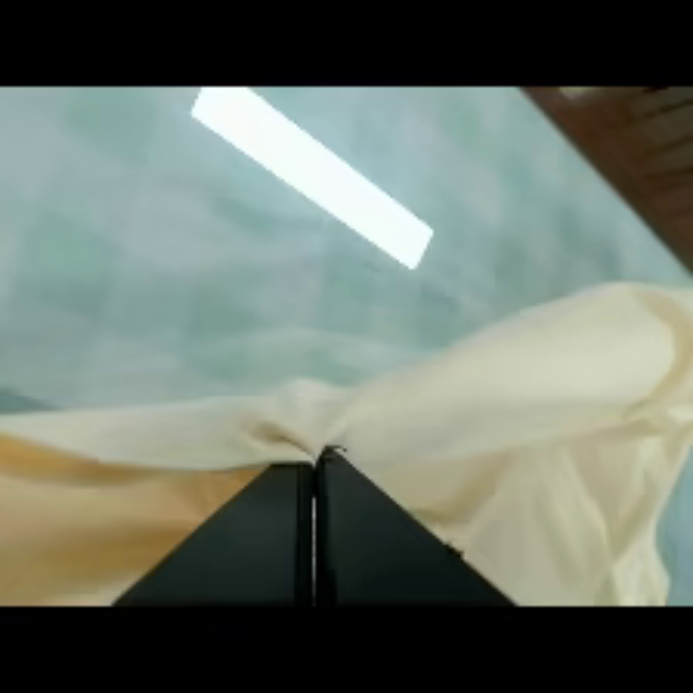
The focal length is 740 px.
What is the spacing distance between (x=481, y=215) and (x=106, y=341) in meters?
0.321

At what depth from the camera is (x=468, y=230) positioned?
52.4cm

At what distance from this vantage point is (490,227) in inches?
21.42

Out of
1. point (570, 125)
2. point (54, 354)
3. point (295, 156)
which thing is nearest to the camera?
point (54, 354)

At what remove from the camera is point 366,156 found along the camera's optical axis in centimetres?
45.6

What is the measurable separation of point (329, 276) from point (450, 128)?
186 mm

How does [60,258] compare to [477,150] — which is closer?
[60,258]

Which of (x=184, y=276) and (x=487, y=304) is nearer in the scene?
(x=184, y=276)

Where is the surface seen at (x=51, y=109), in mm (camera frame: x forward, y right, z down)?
(313, -114, -105)

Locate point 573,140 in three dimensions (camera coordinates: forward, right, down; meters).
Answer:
(0.660, 0.224, -0.194)

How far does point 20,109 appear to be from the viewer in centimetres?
30.3

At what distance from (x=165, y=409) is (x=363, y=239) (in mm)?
176

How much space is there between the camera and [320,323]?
402 millimetres

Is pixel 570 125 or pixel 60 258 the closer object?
pixel 60 258

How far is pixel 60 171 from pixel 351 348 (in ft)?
0.588

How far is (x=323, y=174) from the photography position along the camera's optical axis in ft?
1.388

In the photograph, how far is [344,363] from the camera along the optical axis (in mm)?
411

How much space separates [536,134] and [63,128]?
0.426 meters

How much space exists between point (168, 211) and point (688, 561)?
0.622m

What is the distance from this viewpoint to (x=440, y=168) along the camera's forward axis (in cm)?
51.1

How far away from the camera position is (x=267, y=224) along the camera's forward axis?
1.271 feet

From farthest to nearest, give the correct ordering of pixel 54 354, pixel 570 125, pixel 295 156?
pixel 570 125 > pixel 295 156 > pixel 54 354

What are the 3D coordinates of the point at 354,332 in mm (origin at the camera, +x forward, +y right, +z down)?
(420, 18, -15)
